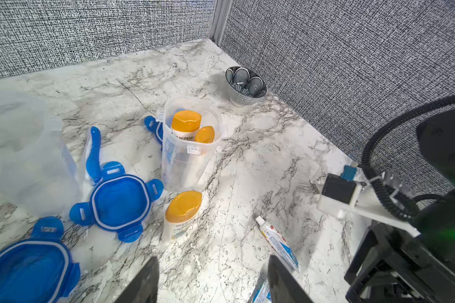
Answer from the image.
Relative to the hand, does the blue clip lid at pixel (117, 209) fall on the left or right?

left

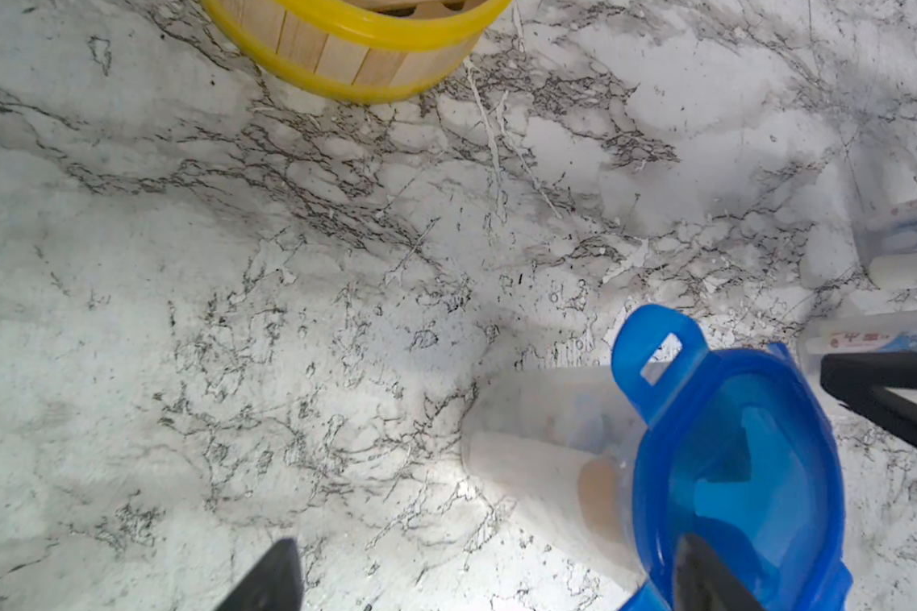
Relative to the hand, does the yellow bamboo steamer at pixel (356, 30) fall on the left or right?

left

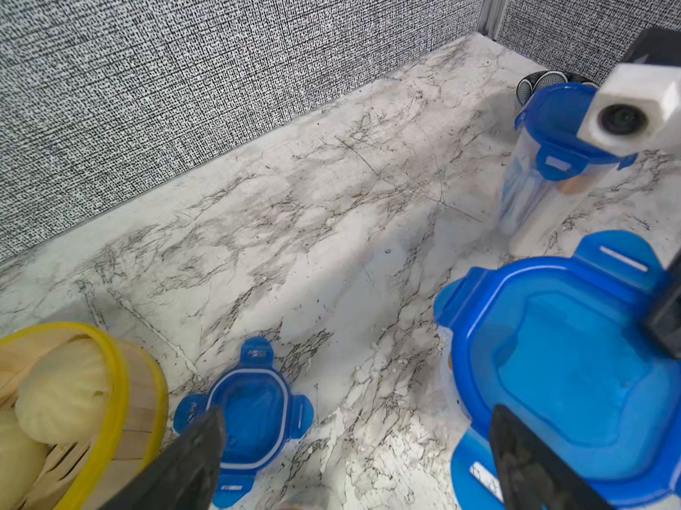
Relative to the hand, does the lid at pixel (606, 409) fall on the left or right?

right

